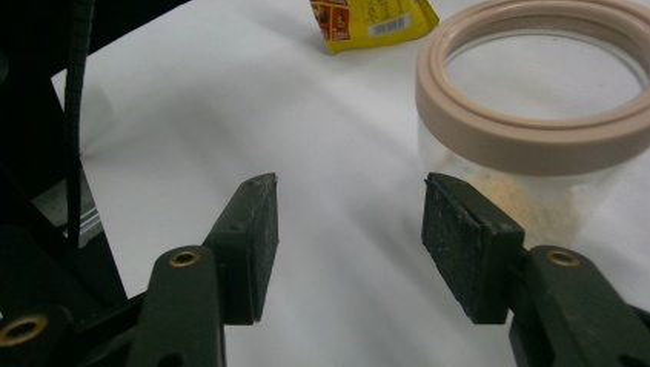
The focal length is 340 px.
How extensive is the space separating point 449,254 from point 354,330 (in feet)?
0.306

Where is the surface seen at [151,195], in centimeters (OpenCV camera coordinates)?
(-13.1, 0.9, 25.1)

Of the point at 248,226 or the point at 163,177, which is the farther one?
the point at 163,177

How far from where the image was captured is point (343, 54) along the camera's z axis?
0.296 m

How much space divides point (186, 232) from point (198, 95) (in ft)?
0.488

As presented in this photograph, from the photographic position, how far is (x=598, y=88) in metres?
0.210

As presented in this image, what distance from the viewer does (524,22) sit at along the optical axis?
0.132 m

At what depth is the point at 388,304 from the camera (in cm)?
16.5

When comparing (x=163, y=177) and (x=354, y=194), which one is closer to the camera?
(x=354, y=194)

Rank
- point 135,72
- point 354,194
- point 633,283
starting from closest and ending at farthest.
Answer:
point 633,283 → point 354,194 → point 135,72

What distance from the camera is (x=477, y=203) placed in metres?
0.082

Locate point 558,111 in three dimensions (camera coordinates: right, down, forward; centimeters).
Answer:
(14.6, -4.5, 20.7)

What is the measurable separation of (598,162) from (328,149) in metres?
0.160

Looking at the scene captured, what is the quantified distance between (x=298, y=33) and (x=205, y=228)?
22.1 cm

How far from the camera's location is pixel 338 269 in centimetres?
18.2

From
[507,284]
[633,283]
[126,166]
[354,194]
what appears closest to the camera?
[507,284]

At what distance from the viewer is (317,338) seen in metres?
0.164

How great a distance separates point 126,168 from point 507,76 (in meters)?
0.304

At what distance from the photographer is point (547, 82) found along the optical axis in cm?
22.3

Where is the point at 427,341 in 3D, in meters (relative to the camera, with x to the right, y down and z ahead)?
(0.047, 0.072, 0.151)

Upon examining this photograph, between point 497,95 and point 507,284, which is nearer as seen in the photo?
point 507,284

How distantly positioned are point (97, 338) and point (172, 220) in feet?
0.600

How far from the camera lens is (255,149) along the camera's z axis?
0.252 metres
